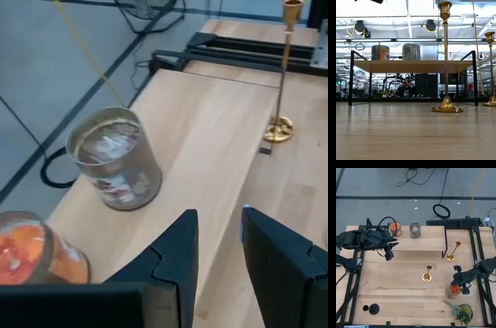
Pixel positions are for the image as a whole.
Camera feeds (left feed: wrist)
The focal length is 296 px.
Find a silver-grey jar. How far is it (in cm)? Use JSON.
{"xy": [114, 160], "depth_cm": 26.6}
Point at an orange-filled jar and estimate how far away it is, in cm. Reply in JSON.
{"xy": [18, 255], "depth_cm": 24.4}
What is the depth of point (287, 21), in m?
0.389
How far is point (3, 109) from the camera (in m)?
2.074
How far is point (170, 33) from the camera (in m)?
2.347
